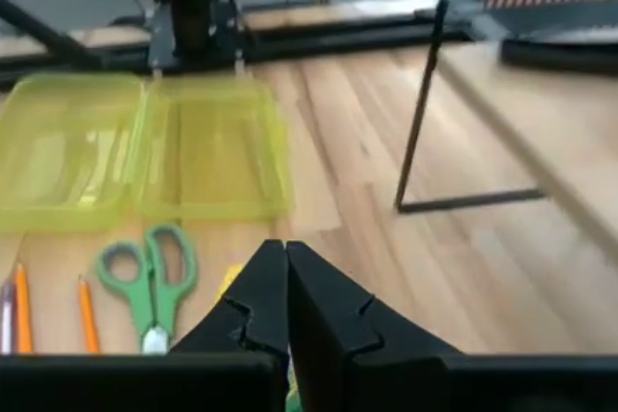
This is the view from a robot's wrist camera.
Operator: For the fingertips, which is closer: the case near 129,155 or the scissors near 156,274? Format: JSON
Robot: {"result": "scissors"}
